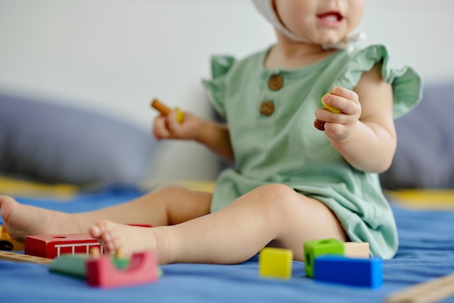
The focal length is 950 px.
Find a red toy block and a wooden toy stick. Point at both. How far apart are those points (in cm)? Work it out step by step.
Red toy block: pixel (59, 245), depth ≈ 99.4 cm
Wooden toy stick: pixel (328, 107), depth ≈ 102.0 cm
Difference across the image ≈ 31.9 cm
Depth difference = 102.0 − 99.4 = 2.6 cm
Total distance = √(difference across the image² + depth difference²) = √(31.9² + 2.6²) = 32.0 cm
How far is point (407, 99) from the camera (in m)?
1.23
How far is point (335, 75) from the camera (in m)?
1.21
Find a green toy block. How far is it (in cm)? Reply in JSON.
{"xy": [80, 264], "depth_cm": 87.8}
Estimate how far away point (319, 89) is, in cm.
121.3
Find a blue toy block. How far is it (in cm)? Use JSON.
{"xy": [349, 271], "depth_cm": 88.5}
